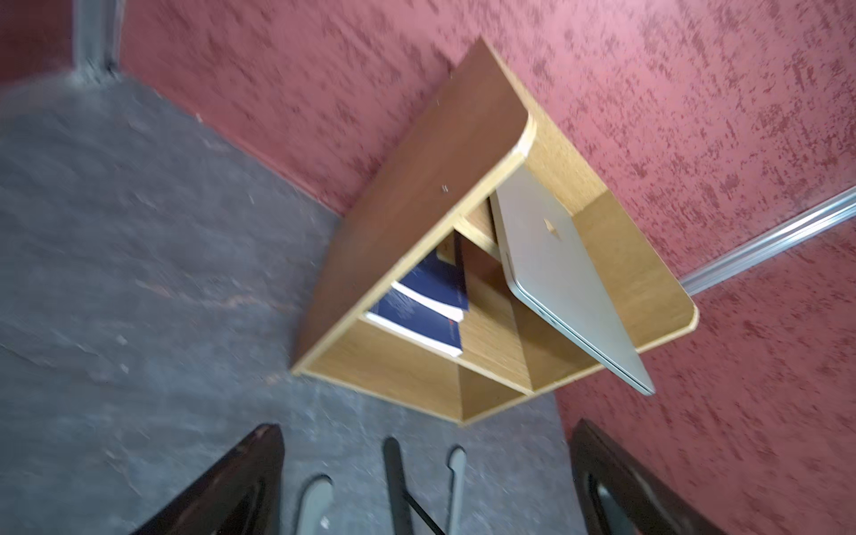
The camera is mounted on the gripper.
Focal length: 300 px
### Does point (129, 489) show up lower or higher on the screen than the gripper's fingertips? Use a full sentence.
In the photo, point (129, 489) appears lower than the gripper's fingertips.

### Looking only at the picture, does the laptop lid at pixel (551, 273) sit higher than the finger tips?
Yes.

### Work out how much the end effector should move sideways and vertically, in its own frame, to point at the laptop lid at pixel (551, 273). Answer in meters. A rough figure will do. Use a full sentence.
To center the laptop lid at pixel (551, 273) on the tool axis, the gripper moves 0.12 meters right and 0.04 meters down.

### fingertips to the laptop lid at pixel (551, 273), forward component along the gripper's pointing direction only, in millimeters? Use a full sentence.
The approach-axis offset between the TCP and the laptop lid at pixel (551, 273) is 181 millimeters.

